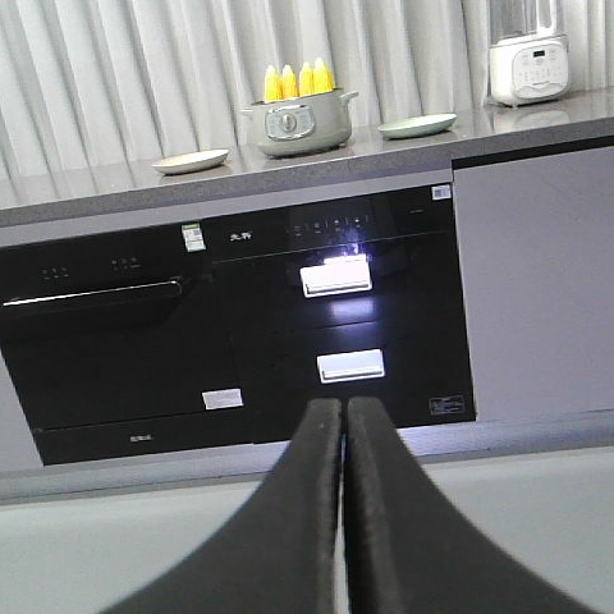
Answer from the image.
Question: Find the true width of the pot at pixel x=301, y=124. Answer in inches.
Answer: 4.9 inches

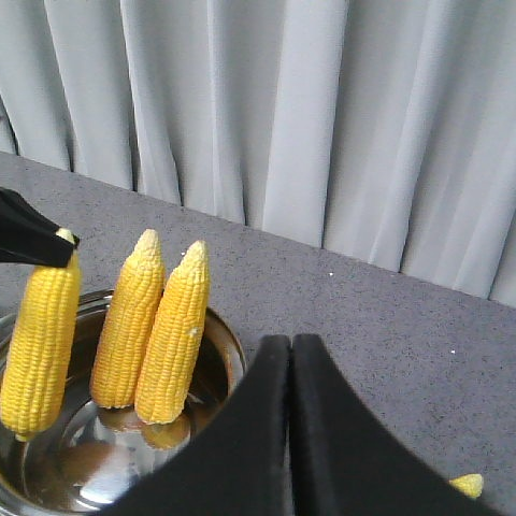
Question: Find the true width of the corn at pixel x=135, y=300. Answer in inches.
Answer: 1.7 inches

